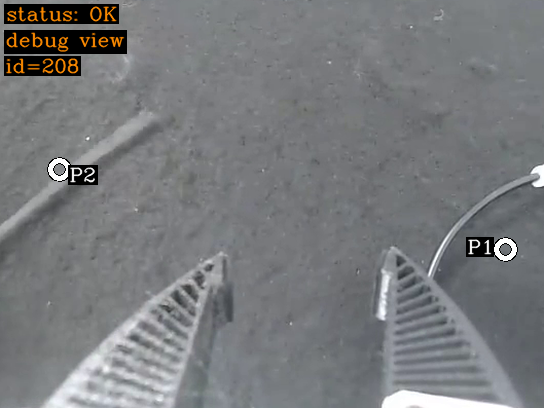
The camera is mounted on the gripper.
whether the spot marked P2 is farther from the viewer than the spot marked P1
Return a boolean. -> true
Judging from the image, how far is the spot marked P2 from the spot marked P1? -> about 193 millimeters
